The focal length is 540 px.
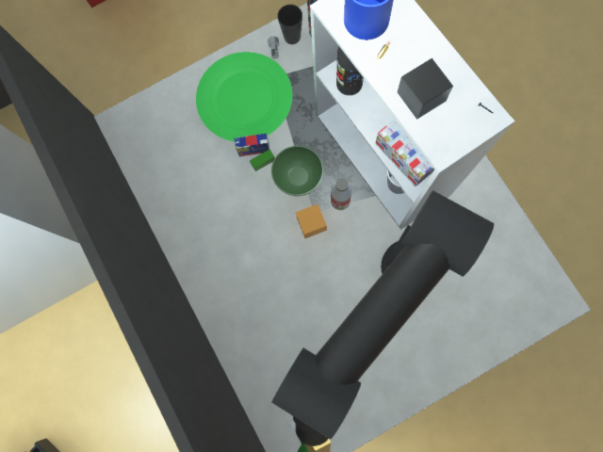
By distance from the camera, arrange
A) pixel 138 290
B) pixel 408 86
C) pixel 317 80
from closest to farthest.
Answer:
pixel 408 86 → pixel 138 290 → pixel 317 80

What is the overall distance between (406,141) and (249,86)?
22.62 inches

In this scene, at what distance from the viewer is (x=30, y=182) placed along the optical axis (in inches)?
67.65

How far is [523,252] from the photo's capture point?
139.6cm

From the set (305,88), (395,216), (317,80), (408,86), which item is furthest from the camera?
(305,88)

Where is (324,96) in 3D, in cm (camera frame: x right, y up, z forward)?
(5.9, 33.2, 139.5)

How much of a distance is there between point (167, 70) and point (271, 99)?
1171 millimetres

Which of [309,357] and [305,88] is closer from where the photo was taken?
[309,357]

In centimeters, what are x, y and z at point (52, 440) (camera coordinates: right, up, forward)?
(-99.8, -85.8, 218.2)

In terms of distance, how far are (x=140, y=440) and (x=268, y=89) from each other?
1.495 metres

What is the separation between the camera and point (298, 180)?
1459 millimetres

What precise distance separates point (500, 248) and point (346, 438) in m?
0.616

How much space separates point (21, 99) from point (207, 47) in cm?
163.6

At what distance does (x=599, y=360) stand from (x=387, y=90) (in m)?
1.739

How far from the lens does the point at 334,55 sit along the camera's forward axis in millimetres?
1224

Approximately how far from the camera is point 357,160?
145.6cm

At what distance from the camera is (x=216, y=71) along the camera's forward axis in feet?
5.008

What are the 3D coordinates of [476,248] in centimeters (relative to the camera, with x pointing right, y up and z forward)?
(27.8, -3.5, 86.7)

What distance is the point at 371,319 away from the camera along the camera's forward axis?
0.885 meters

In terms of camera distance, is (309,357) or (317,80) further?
(317,80)

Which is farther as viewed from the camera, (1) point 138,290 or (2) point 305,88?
(2) point 305,88

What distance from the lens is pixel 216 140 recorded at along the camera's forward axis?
58.95 inches

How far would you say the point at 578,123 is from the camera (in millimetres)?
2346
